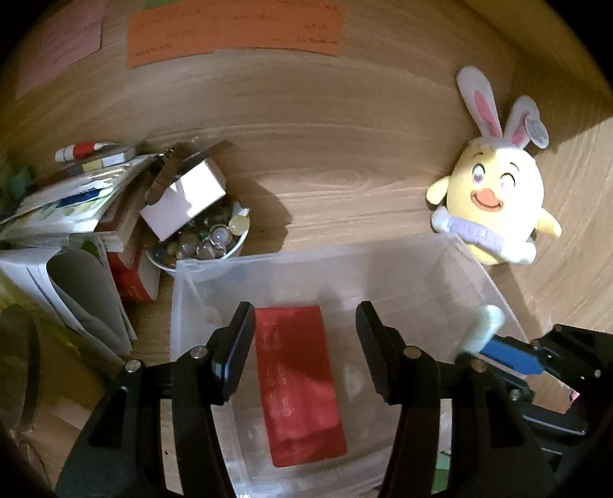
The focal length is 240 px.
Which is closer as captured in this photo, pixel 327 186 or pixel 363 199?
pixel 327 186

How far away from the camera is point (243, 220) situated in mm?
215

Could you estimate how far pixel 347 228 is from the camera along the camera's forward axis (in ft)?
1.046

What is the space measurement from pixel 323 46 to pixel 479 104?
0.220 meters

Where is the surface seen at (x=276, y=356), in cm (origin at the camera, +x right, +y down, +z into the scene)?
(-2.2, 7.9, 15.7)

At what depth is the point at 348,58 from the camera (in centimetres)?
17.9

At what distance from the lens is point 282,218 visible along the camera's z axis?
0.300 meters

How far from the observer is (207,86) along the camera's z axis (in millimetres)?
167

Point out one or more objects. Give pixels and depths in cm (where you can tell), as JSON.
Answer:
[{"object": "red packet", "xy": [299, 383], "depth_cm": 14.7}, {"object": "clear bin", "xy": [440, 268]}]

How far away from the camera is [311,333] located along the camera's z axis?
0.568 ft

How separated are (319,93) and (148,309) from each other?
282mm

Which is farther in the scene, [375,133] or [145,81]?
[375,133]

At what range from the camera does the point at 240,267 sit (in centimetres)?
16.2

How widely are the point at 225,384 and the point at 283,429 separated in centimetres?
9.5

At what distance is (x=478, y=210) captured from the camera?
239 millimetres

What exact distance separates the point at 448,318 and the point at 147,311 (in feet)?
1.059

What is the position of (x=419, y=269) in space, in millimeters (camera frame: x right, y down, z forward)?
(124, 25, 237)
